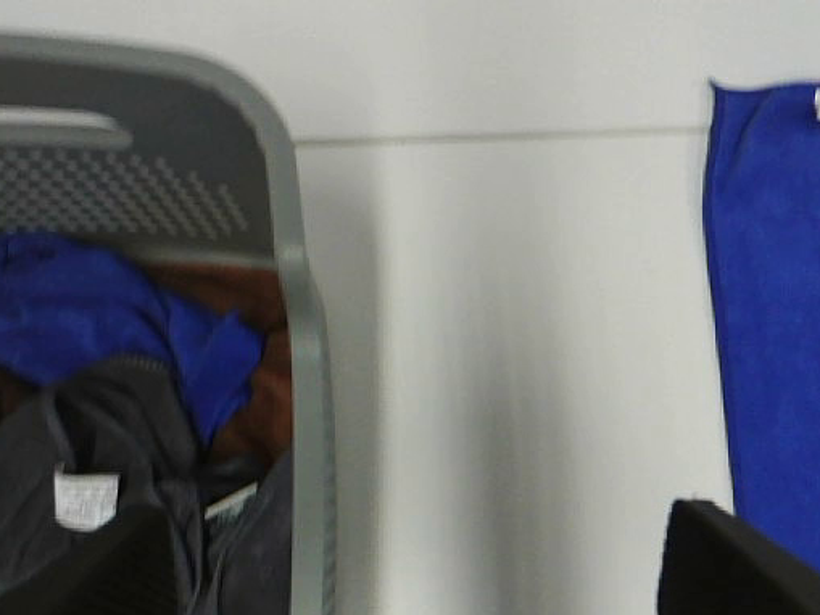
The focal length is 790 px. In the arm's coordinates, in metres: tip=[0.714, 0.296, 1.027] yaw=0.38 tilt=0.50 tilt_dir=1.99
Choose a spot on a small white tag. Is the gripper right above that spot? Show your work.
Small white tag: pixel (227, 507)
Spot straight below the gripper: (414, 489)
Offset right in the picture ≈ -0.082 m
Offset up in the picture ≈ -0.007 m
Picture right, in the arm's axes = (cos(yaw), sin(yaw)) = (cos(0.38), sin(0.38)) = (0.929, 0.371)
Picture up, in the arm's axes = (-sin(yaw), cos(yaw)) = (-0.371, 0.929)
Move = offset right · picture right + offset up · picture up = -0.082 · (0.929, 0.371) + (-0.007) · (-0.371, 0.929) = (-0.074, -0.037) m
Target = tip + move = (0.714, 0.296) + (-0.074, -0.037) = (0.640, 0.259) m
Length of the move = √((-0.074)² + (-0.037)²) = 0.083 m
Lined up (within 0.02 m)? 0.083 ≥ 0.02, so no
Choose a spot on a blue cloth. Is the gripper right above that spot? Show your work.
Blue cloth: pixel (41, 305)
Spot straight below the gripper: (414, 489)
Offset right in the picture ≈ -0.167 m
Offset up in the picture ≈ 0.081 m
Picture right, in the arm's axes = (cos(yaw), sin(yaw)) = (cos(0.38), sin(0.38)) = (0.929, 0.371)
Picture up, in the arm's axes = (-sin(yaw), cos(yaw)) = (-0.371, 0.929)
Move = offset right · picture right + offset up · picture up = -0.167 · (0.929, 0.371) + 0.081 · (-0.371, 0.929) = (-0.185, 0.013) m
Target = tip + move = (0.714, 0.296) + (-0.185, 0.013) = (0.529, 0.309) m
Length of the move = √((-0.185)² + 0.013²) = 0.185 m
Lined up (within 0.02 m)? 0.185 ≥ 0.02, so no
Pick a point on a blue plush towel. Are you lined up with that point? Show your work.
Blue plush towel: pixel (817, 208)
Spot straight below the gripper: (414, 489)
Offset right in the picture ≈ 0.218 m
Offset up in the picture ≈ 0.156 m
Picture right, in the arm's axes = (cos(yaw), sin(yaw)) = (cos(0.38), sin(0.38)) = (0.929, 0.371)
Picture up, in the arm's axes = (-sin(yaw), cos(yaw)) = (-0.371, 0.929)
Move = offset right · picture right + offset up · picture up = 0.218 · (0.929, 0.371) + 0.156 · (-0.371, 0.929) = (0.145, 0.226) m
Target = tip + move = (0.714, 0.296) + (0.145, 0.226) = (0.859, 0.522) m
Length of the move = √(0.145² + 0.226²) = 0.269 m
Lined up (within 0.02 m)? 0.269 ≥ 0.02, so no
